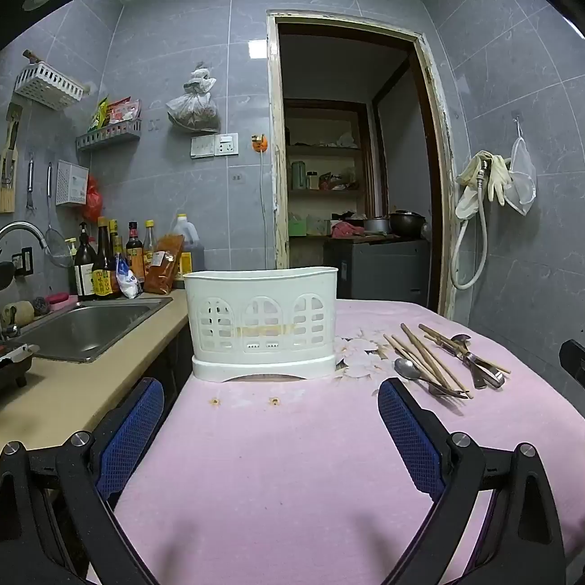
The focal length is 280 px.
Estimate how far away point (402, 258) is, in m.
1.32
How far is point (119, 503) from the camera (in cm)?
13.6
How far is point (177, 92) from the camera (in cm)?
79.6
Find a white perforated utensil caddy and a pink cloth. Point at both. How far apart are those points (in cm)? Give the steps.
White perforated utensil caddy: at (252, 321), depth ≈ 30.9 cm
Pink cloth: at (245, 490), depth ≈ 16.2 cm
Offset across the image ≈ 11.1 cm
Depth offset = 30.9 - 16.2 = 14.7 cm
Total distance = √(offset across the image² + depth offset²) = √(11.1² + 14.7²) = 18.4 cm
